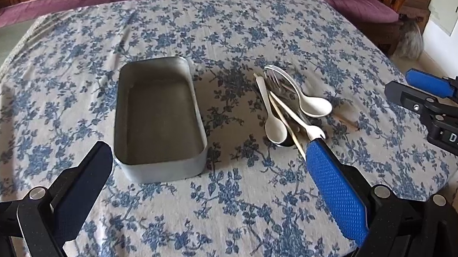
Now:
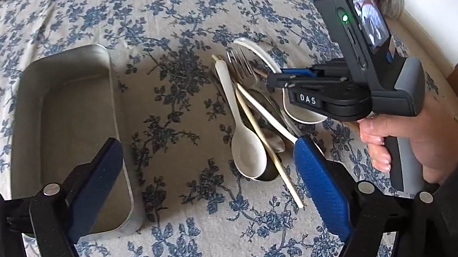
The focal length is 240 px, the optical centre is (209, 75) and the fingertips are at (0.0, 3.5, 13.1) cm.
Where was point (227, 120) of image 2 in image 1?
[262, 113]
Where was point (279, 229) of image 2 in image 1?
[294, 181]
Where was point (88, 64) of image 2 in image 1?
[170, 70]
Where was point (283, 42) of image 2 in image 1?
[303, 68]
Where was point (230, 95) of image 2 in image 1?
[265, 98]
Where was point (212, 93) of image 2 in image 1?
[253, 97]
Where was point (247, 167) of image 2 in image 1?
[275, 138]
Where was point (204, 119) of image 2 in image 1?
[247, 111]
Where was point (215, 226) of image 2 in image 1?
[251, 174]
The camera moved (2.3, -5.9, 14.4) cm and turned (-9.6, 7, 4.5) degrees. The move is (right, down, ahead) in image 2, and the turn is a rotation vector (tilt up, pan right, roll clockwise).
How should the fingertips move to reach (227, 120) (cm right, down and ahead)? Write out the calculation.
Same point in image 1: (262, 113)
Lens distortion: small
Corrected for the turn = (262, 113) rotated by (9.6, -7, -4.5) degrees = (233, 69)
Shift in y = 69 - 120 = -51 px
Pixels from centre = 69 - 75 = -6 px
Depth = (focal length * move down - pixels from centre * move ahead) / shift = (240 * (-5.9) - (-6) * 14.4) / (-51) = (-1416 - (-86.4)) / (-51) = -1329.6 / (-51) = 26.1 cm
Right of the camera = (x - centre x) * depth / focal length = (227 - 209) * 26.1 / 240 = 2.0 cm
Down from the camera = (y - centre y) * depth / focal length = (120 - 75) * 26.1 / 240 = 4.9 cm
Offset = (right, down, depth) - fingertips = (2.0, 4.9, 26.1) - (0.0, 3.5, 13.1) = (2.0, 1.4, 13.0) cm
Between the fingers? no
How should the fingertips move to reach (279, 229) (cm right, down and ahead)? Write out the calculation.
Same point in image 1: (294, 181)
Lens distortion: too large to triangulate
Estimated depth ≈ 18.8 cm
Right of the camera ≈ 6.7 cm
Down from the camera ≈ 14.8 cm
Offset = (right, down, depth) - fingertips = (6.7, 14.8, 18.8) - (0.0, 3.5, 13.1) = (6.7, 11.3, 5.7) cm
Between the fingers? no
